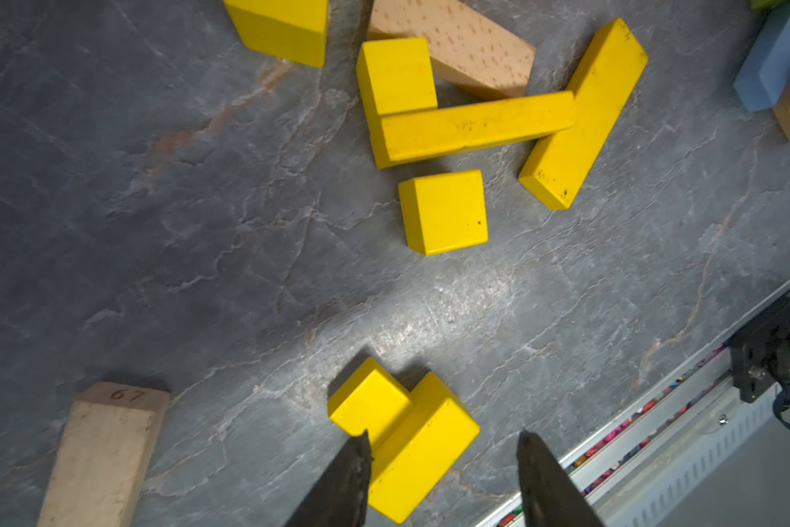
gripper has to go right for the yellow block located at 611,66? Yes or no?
Yes

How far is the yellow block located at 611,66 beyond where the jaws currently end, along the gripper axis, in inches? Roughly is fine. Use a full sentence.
The approach-axis offset between the TCP and the yellow block located at 611,66 is 5 in.

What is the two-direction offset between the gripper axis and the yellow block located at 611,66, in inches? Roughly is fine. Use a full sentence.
The in-plane displacement from the gripper axis to the yellow block located at 611,66 amounts to 4 in to the right and 4 in up.

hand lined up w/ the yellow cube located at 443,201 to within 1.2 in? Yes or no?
No

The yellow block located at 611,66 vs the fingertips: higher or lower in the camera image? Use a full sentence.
In the camera image, the yellow block located at 611,66 appears higher than the fingertips.

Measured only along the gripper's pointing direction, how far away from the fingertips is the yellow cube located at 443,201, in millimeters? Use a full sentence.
To be level with the yellow cube located at 443,201, the gripper must still advance 68 mm.

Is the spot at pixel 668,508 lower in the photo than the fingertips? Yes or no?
Yes.

